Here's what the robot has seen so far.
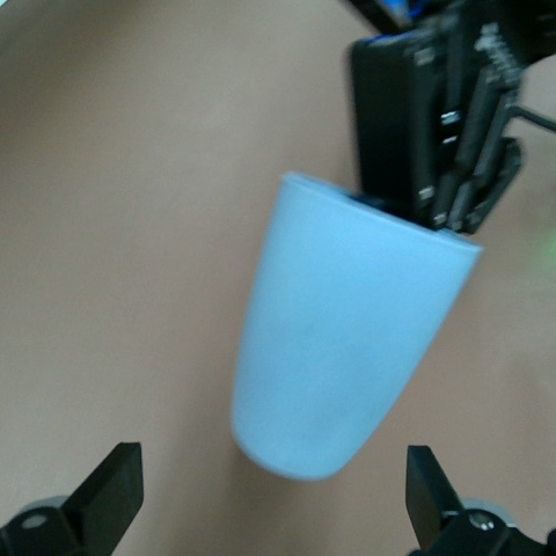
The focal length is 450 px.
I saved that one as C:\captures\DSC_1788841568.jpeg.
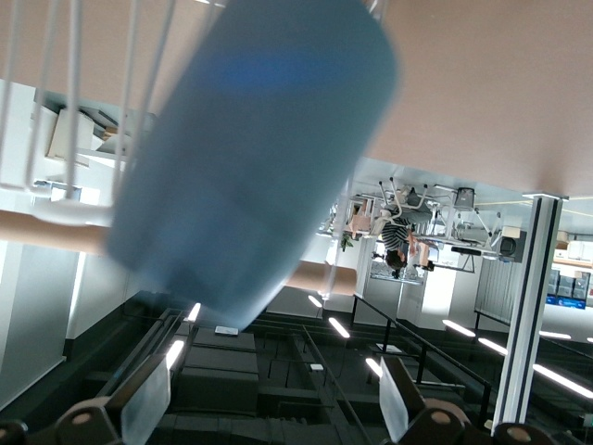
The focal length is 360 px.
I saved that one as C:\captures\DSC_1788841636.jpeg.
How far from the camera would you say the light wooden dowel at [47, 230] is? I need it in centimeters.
16.0 cm.
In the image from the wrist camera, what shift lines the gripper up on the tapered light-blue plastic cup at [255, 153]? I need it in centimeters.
Left by 0.2 cm / up by 8.8 cm.
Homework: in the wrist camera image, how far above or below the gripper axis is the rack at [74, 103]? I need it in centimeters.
Up by 16.8 cm.
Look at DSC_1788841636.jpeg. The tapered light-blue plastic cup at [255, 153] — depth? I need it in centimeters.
9.9 cm.
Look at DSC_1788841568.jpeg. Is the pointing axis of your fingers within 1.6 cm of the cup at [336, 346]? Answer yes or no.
No.
